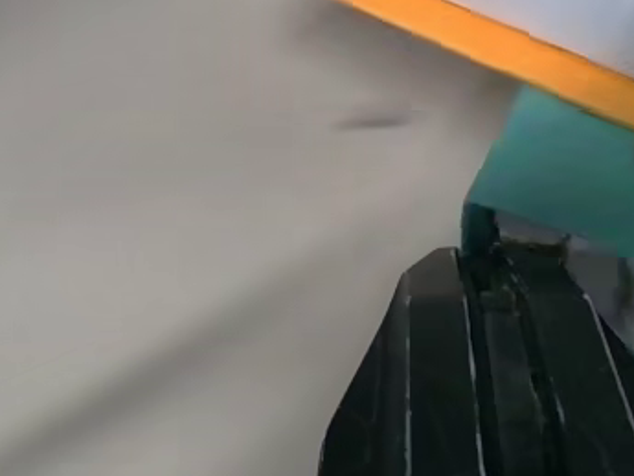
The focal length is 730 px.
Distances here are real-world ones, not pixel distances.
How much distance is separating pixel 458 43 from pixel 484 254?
0.030 m

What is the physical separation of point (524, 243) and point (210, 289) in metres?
0.053

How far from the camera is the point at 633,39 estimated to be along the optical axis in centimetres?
8.4

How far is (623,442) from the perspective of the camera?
0.059 metres

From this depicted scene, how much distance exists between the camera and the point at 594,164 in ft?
0.283

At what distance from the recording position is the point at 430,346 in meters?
0.069

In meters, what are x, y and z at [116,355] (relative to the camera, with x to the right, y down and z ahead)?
(-0.030, 0.018, 0.116)

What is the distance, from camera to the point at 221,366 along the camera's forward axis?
0.112 m

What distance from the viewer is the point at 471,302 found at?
7.9 cm

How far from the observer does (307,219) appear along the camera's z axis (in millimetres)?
125

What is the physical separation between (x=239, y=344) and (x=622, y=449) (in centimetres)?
6.6

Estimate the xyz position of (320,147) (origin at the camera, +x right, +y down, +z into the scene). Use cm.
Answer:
(0.1, -1.6, 13.2)

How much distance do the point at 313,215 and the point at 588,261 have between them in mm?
53

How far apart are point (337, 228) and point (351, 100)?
28 mm

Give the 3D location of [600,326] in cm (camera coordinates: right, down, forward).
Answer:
(3.0, 0.9, 7.5)

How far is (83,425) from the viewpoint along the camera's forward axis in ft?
0.362

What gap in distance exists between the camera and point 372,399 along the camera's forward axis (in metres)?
0.066

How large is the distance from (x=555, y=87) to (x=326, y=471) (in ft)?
0.187
